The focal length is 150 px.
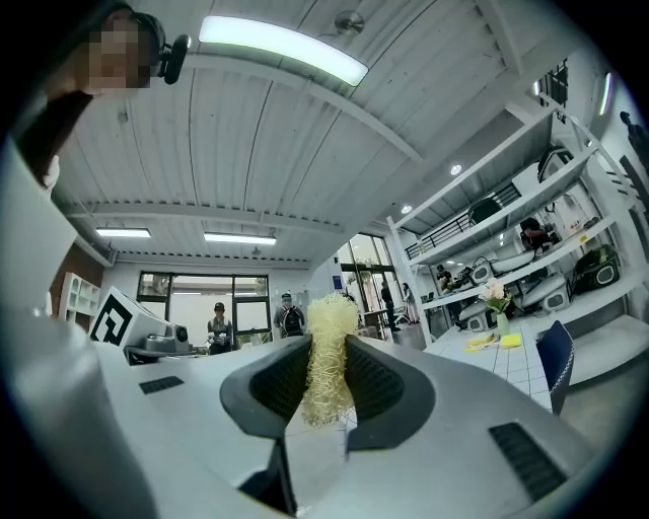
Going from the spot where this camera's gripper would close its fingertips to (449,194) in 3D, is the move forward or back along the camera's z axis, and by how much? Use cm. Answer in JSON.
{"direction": "forward", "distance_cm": 101.0}

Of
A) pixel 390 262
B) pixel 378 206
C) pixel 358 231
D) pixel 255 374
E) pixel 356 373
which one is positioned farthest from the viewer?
pixel 390 262

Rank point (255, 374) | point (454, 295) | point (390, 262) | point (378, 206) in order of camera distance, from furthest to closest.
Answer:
point (390, 262)
point (378, 206)
point (454, 295)
point (255, 374)

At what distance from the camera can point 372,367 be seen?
0.235ft

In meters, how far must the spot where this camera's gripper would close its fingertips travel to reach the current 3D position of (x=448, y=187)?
1.550

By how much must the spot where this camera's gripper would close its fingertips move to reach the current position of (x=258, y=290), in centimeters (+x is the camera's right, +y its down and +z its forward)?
(-186.6, 71.4, 375.9)

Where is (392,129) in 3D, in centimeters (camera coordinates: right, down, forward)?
(78.7, -161.0, 142.9)

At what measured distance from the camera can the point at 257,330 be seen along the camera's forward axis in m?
3.439

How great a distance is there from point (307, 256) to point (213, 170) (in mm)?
3124

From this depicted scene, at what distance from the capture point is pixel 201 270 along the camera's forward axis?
3252mm

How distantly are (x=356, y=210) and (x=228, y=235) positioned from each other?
7.400ft

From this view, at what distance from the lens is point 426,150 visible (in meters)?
1.618

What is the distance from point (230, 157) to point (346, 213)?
2077 mm

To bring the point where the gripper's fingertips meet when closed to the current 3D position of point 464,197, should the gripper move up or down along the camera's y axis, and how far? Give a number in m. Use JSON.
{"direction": "up", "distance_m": 0.707}

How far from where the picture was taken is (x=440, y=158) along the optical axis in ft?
4.945

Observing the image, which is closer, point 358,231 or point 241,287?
point 358,231

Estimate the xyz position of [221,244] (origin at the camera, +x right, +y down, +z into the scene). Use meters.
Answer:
(-2.318, -0.373, 2.942)

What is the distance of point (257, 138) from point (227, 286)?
3488mm

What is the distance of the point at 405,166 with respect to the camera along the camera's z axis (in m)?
1.920

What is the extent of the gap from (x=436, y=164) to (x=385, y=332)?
431.5cm

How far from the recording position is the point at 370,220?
2.691m

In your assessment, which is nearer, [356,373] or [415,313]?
[356,373]

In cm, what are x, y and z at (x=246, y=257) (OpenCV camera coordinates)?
(-210.1, -10.1, 370.4)

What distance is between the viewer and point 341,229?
3147mm

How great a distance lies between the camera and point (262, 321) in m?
3.600

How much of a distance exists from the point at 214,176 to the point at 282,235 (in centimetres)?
173.3

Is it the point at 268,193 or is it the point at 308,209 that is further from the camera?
the point at 308,209
